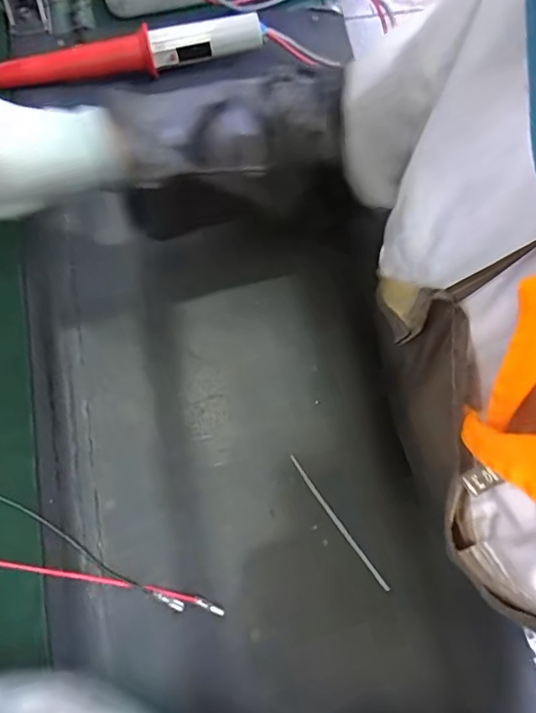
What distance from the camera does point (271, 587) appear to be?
0.377 metres

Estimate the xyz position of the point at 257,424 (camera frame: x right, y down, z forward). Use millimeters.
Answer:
(-9, 56, 414)

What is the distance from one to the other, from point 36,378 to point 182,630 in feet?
0.744

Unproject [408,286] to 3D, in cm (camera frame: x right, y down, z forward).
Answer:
(7.7, -3.8, 28.2)

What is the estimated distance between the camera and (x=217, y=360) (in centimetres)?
42.4

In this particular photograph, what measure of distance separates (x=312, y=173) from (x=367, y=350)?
5.90 inches

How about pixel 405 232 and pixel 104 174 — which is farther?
pixel 104 174

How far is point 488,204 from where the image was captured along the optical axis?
0.233 metres

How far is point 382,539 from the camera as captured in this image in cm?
39.1

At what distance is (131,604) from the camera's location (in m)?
0.361

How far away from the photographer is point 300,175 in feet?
1.190

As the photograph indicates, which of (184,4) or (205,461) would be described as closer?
(205,461)

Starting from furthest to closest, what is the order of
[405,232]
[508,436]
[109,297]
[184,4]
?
[184,4], [109,297], [405,232], [508,436]

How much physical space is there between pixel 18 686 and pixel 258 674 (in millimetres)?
164

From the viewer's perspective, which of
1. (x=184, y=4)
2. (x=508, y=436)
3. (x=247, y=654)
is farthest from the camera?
(x=184, y=4)

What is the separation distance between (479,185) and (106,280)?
1.026 feet

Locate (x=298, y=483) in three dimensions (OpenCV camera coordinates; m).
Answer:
(0.024, 0.101, 0.401)

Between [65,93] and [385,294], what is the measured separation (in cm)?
39.9

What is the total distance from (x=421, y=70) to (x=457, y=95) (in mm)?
53

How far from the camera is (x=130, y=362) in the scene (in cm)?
42.0

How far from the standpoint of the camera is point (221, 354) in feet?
1.399

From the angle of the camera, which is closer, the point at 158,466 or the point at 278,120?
the point at 278,120

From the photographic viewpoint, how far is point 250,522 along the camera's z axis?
0.390m
